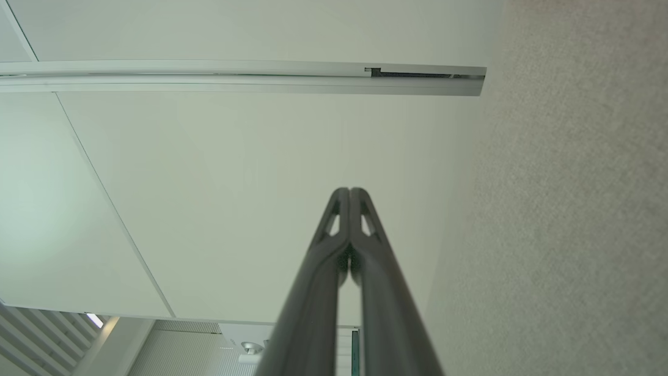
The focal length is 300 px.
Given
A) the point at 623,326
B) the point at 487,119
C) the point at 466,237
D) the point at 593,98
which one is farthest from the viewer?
the point at 466,237

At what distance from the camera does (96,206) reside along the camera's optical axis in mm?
937

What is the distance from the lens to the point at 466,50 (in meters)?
0.588

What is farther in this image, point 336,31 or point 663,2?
point 336,31

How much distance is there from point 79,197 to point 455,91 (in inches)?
43.22

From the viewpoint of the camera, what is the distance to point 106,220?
3.178ft

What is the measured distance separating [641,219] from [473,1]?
0.555 m

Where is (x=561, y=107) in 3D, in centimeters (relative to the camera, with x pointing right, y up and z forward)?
(15.8, 5.6, 19.3)

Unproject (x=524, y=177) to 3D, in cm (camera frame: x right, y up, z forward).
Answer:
(15.9, 0.9, 23.7)

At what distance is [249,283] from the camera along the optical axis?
1.107 m

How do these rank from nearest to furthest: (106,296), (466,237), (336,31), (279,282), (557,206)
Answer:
(557,206), (466,237), (336,31), (279,282), (106,296)

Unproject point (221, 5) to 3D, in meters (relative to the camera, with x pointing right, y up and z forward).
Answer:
(-0.219, 0.356, 0.579)

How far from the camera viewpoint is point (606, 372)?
0.510 feet

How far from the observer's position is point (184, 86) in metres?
0.688

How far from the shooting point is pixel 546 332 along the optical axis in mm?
207

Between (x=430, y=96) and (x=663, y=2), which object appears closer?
(x=663, y=2)

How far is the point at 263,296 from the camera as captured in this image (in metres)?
1.154

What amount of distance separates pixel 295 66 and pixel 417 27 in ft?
0.861

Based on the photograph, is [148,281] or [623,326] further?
[148,281]

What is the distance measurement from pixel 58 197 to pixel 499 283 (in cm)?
118.8

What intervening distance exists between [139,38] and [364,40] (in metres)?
0.471

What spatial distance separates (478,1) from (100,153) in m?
0.973

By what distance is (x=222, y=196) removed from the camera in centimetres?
87.2
